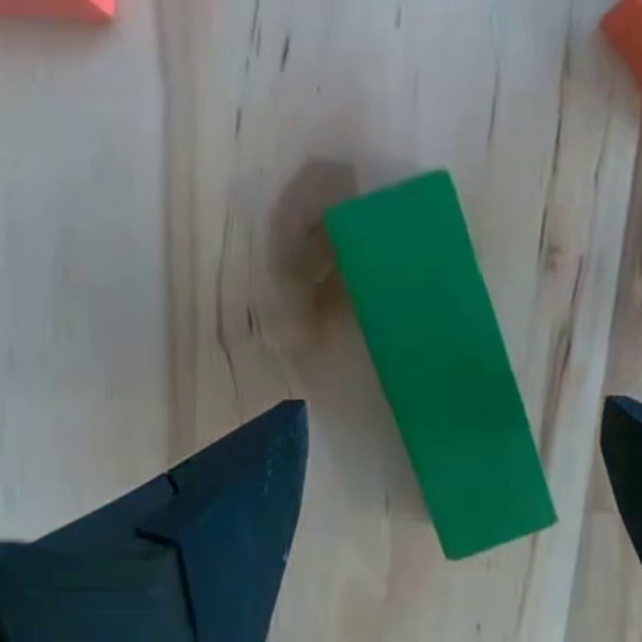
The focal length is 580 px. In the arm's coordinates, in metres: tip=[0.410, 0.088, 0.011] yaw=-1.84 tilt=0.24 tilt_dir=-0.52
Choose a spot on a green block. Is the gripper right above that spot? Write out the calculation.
Green block: pixel (437, 411)
Going straight down, the gripper lands at: (460, 410)
Offset right in the picture ≈ -0.004 m
Offset up in the picture ≈ 0.000 m
Picture right, in the arm's axes = (cos(yaw), sin(yaw)) = (cos(-1.84), sin(-1.84)) = (-0.266, -0.964)
Picture up, in the arm's axes = (-sin(yaw), cos(yaw)) = (0.964, -0.266)
Move = offset right * picture right + offset up * picture up = -0.004 * (-0.266, -0.964) + 0.000 * (0.964, -0.266) = (0.001, 0.004) m
Target = tip + move = (0.410, 0.088) + (0.001, 0.004) = (0.411, 0.092) m
Length of the move = sqrt(0.001^2 + 0.004^2) = 0.004 m
Lined up (within 0.02 m)? 0.004 < 0.02, so yes
